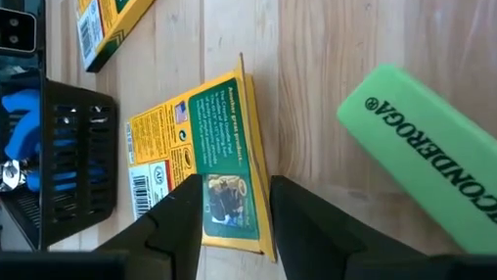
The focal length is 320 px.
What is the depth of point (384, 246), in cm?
6.1
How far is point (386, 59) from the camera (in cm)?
8.8
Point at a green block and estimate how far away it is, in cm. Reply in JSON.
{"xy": [453, 166], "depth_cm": 6.9}
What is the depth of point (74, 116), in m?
0.20
